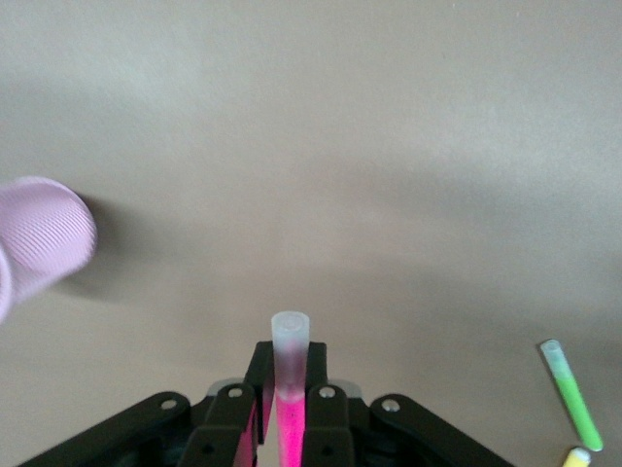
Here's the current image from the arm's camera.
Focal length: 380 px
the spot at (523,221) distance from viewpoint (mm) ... 311
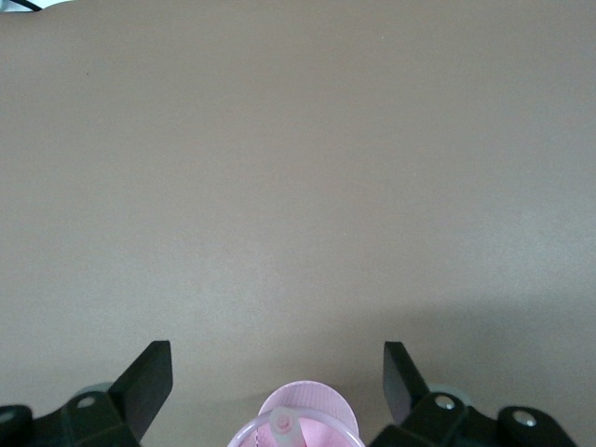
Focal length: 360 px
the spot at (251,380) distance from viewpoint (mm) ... 294
